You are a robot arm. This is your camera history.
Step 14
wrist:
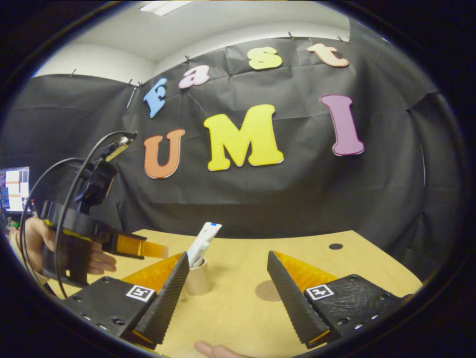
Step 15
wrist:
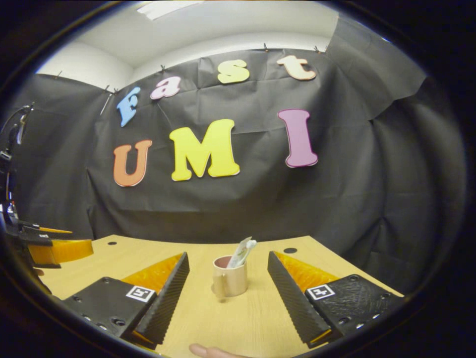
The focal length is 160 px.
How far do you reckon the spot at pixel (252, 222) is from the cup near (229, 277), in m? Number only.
0.428

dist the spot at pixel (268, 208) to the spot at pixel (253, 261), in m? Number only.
0.286

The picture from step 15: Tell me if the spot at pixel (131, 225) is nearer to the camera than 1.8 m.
yes

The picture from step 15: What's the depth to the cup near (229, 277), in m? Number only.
0.279

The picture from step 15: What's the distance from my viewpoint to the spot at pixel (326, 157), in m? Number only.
0.630

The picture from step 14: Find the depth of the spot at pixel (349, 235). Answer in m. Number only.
0.488

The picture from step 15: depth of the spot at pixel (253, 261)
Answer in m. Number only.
0.473

